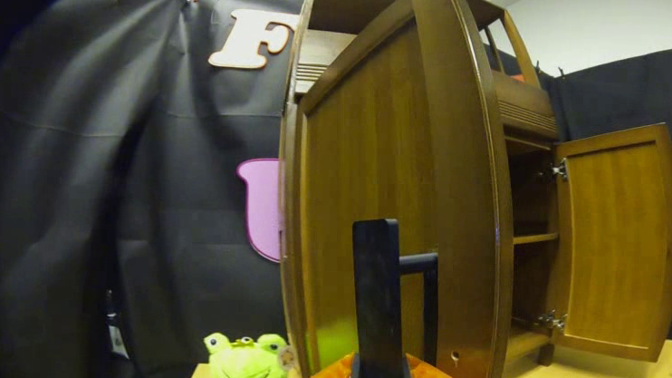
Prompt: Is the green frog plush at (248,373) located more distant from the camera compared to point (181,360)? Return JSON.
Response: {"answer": false}

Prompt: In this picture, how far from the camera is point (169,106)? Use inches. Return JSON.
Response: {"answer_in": 25.6}

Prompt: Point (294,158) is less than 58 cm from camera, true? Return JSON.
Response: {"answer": true}

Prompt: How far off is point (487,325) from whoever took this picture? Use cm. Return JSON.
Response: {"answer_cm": 9.2}

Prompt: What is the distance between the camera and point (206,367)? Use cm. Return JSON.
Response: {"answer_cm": 55.7}

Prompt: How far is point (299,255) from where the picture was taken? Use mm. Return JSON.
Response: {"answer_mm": 335}

